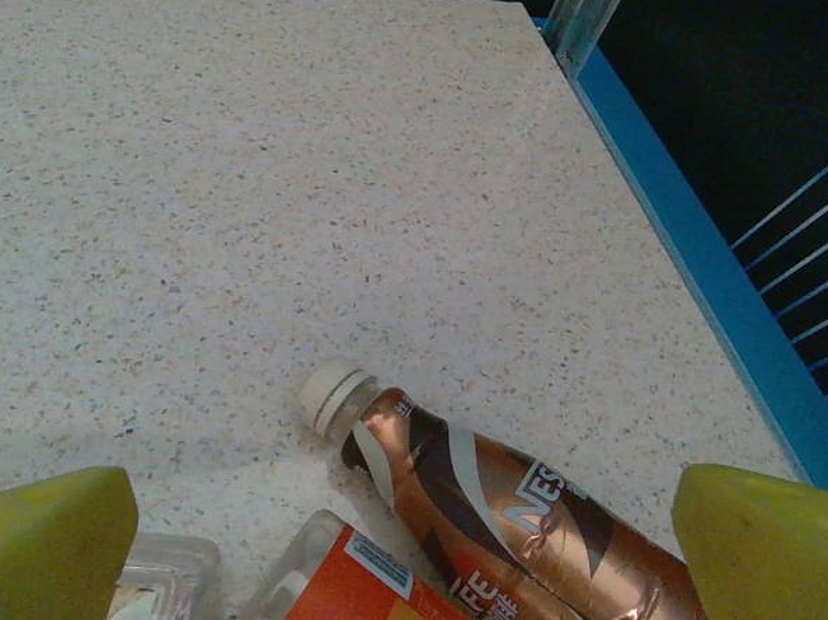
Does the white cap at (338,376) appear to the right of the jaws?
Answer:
no
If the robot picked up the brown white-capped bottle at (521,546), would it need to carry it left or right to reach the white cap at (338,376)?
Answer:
left
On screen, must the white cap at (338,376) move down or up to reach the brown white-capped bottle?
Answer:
down
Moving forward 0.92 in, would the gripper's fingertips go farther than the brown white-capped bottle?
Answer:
no
